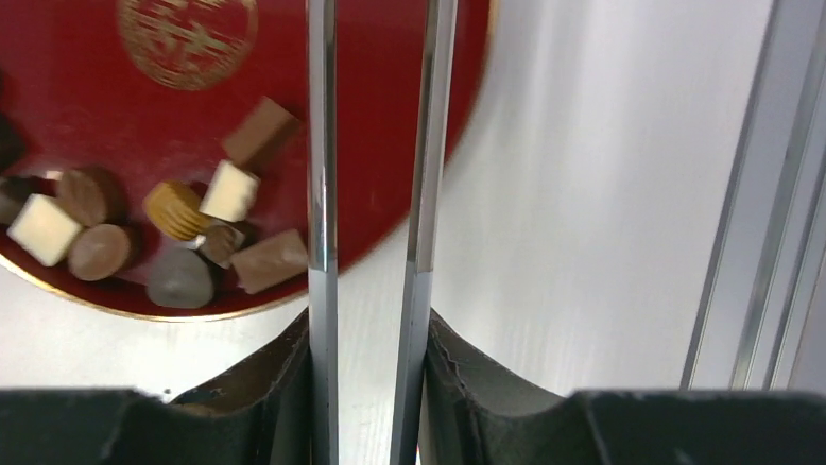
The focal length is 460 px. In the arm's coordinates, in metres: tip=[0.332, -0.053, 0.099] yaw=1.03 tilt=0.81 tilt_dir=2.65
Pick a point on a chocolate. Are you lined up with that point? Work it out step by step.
Chocolate: pixel (271, 262)
Spot straight below the gripper: (379, 274)
Error right in the image: about -0.053 m
Error up in the image: about 0.008 m
Image right, in the arm's axes = (cos(yaw), sin(yaw)) = (cos(1.03), sin(1.03)) = (0.515, 0.857)
Image up, in the arm's axes = (-sin(yaw), cos(yaw)) = (-0.857, 0.515)
Move = error right * image right + error up * image up = -0.053 * (0.515, 0.857) + 0.008 * (-0.857, 0.515) = (-0.034, -0.041) m
Target = tip + move = (0.332, -0.053) + (-0.034, -0.041) = (0.298, -0.094) m
Distance to move = sqrt((-0.034)^2 + (-0.041)^2) = 0.053 m
Lined up (within 0.02 m)? 0.053 >= 0.02, so no
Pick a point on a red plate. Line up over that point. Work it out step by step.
Red plate: pixel (139, 76)
Spot straight below the gripper: (379, 274)
Error right in the image: about -0.124 m
Error up in the image: about 0.102 m
Image right, in the arm's axes = (cos(yaw), sin(yaw)) = (cos(1.03), sin(1.03)) = (0.515, 0.857)
Image up, in the arm's axes = (-sin(yaw), cos(yaw)) = (-0.857, 0.515)
Move = error right * image right + error up * image up = -0.124 * (0.515, 0.857) + 0.102 * (-0.857, 0.515) = (-0.151, -0.054) m
Target = tip + move = (0.332, -0.053) + (-0.151, -0.054) = (0.181, -0.107) m
Distance to move = sqrt((-0.151)^2 + (-0.054)^2) = 0.160 m
Lined up already (within 0.02 m)? 0.160 >= 0.02, so no
